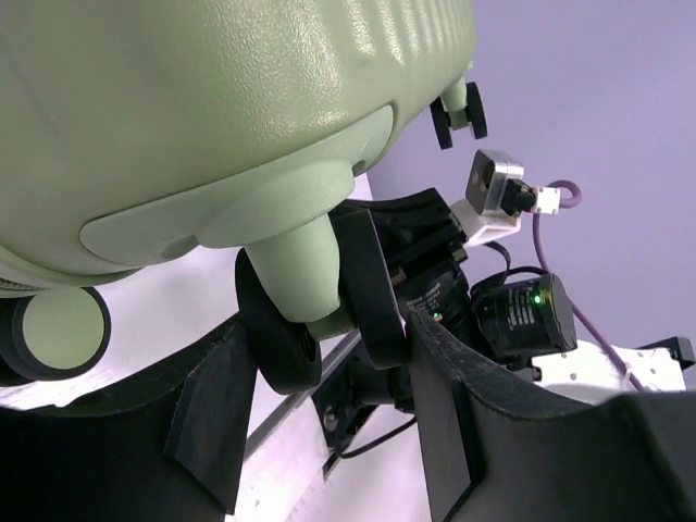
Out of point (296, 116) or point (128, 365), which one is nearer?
point (296, 116)

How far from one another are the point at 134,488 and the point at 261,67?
0.077m

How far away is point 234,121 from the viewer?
8.4 cm

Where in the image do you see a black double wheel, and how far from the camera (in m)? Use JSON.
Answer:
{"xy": [277, 338], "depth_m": 0.130}

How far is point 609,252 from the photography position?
0.669 m

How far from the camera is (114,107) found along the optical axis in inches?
3.22

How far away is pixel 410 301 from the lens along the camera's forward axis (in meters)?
0.312

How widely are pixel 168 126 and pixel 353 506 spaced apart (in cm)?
57.7

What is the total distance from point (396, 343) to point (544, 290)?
0.208m

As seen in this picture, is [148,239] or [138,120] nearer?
[138,120]

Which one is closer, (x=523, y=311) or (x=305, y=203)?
(x=305, y=203)

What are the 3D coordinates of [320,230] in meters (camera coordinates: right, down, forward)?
(-0.009, -0.011, 0.123)

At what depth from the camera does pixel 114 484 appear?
0.199 ft

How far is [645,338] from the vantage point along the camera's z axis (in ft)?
2.246

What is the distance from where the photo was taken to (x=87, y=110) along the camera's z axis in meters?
0.082

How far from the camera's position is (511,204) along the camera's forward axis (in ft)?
0.977

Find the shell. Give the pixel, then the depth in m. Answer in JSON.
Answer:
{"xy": [218, 109], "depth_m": 0.083}

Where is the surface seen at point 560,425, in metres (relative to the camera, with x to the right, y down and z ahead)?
(0.022, 0.017, 0.045)
